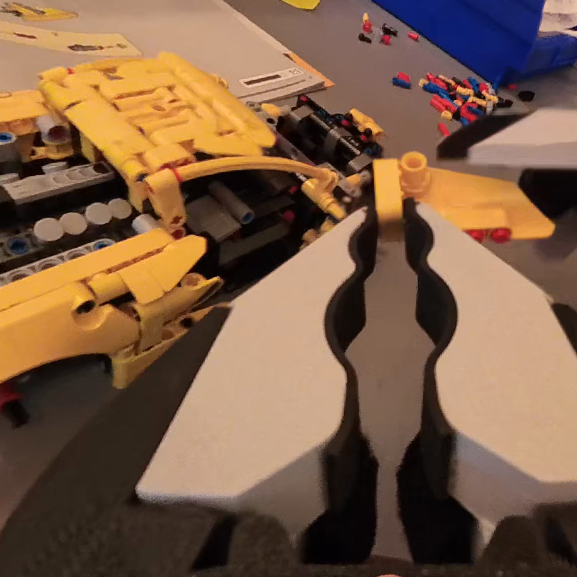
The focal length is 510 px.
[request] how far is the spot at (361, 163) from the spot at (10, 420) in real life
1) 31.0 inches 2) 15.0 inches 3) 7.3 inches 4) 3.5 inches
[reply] 3) 7.3 inches
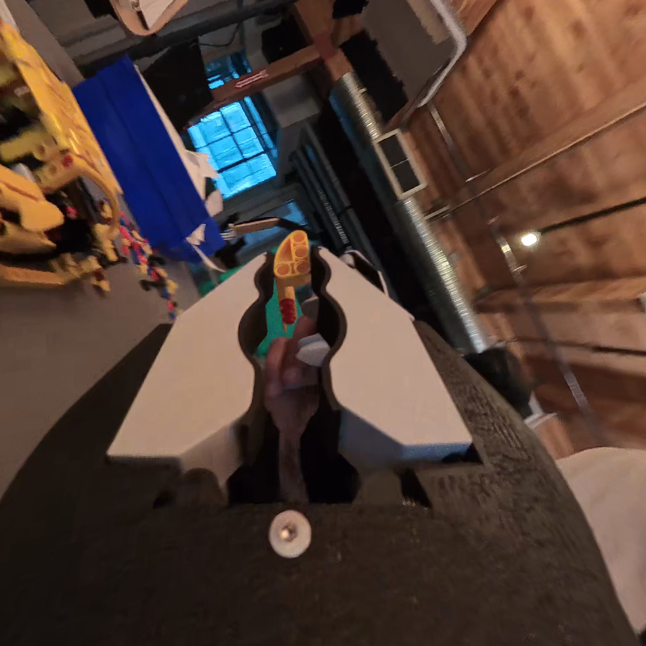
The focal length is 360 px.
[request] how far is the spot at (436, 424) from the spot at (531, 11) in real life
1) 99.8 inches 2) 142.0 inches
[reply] 2) 142.0 inches
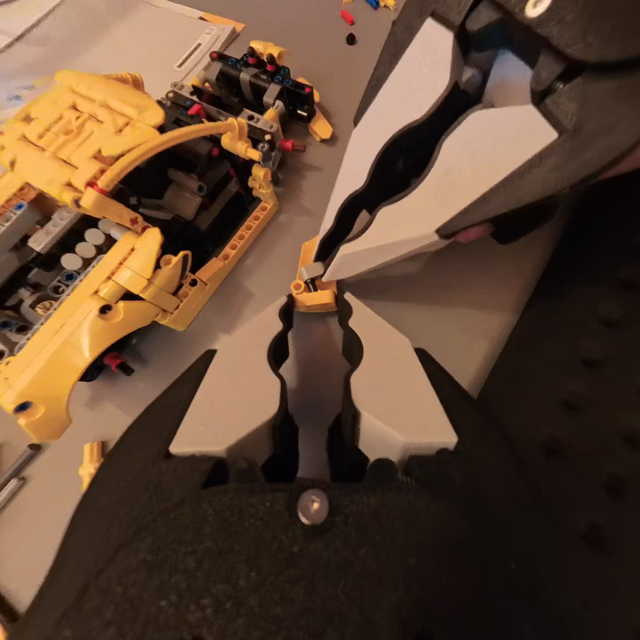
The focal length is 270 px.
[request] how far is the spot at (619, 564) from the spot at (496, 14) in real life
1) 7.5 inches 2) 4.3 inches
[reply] 1) 7.5 inches
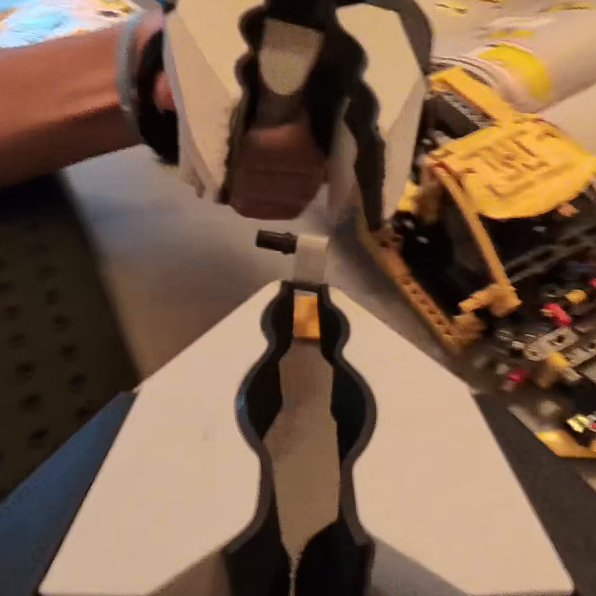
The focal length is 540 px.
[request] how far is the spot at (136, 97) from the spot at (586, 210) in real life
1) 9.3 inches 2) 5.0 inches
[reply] 1) 9.3 inches
